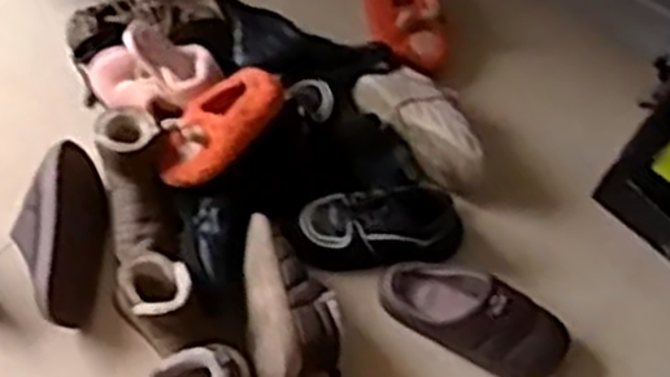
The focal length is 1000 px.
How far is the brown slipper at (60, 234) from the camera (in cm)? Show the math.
Opposite edges: (75, 142), (44, 317)
Physical size parallel to the image plane ≈ 27.8 cm
Size in pixels = √((75 - 44)² + (317 - 142)²) = 178 px
Distance from the camera = focal length × physical size / size in pixels = 1000 × 27.8 / 178 = 156.2 cm
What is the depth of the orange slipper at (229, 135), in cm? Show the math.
Opposite edges: (162, 179), (276, 75)
Physical size parallel to the image plane ≈ 24.0 cm
Size in pixels = √((276 - 162)² + (179 - 75)²) = 154 px
Distance from the camera = focal length × physical size / size in pixels = 1000 × 24.0 / 154 = 155.8 cm
